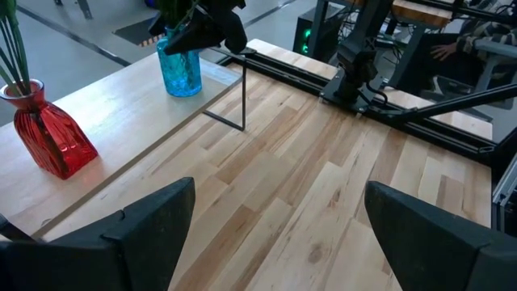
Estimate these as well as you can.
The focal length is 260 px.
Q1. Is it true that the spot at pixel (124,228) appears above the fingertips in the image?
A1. no

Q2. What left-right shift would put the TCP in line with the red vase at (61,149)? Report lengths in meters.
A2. 0.245 meters to the left

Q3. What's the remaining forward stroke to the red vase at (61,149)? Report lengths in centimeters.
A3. 18.8 centimeters

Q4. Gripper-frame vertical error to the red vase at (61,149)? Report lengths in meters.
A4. 0.051 meters down

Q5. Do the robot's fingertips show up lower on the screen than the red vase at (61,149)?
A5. yes

